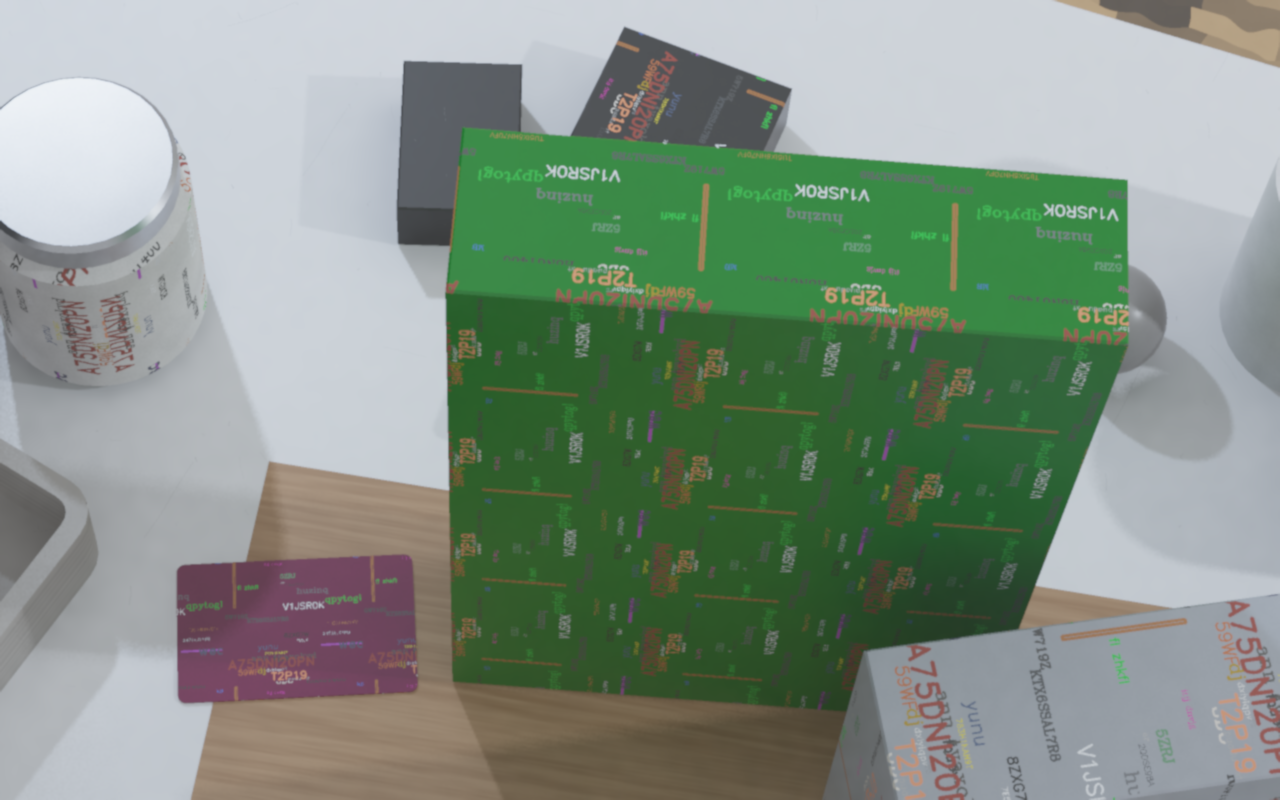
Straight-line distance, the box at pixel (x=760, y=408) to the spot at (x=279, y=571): twenty-nine centimetres.
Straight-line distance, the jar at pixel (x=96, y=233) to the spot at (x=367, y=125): seventeen centimetres.
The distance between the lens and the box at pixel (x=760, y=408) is ninety-seven centimetres.
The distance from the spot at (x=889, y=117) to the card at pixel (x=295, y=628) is thirty-two centimetres.
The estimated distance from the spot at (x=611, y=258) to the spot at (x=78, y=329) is thirty-two centimetres.
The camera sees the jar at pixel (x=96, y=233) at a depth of one hundred fourteen centimetres.
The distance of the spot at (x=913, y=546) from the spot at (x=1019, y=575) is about four centimetres.
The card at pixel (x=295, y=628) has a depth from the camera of one hundred nineteen centimetres.
